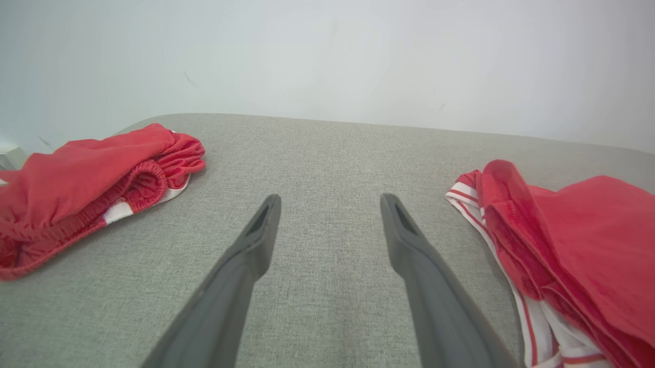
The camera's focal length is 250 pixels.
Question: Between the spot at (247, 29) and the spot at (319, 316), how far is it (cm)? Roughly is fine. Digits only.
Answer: 56

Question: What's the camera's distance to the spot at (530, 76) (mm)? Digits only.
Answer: 536

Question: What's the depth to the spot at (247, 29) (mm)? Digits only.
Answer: 499

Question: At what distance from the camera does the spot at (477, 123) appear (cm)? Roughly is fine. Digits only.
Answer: 60

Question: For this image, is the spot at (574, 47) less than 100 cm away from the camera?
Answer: Yes.

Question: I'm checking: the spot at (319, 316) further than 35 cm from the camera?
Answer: No.

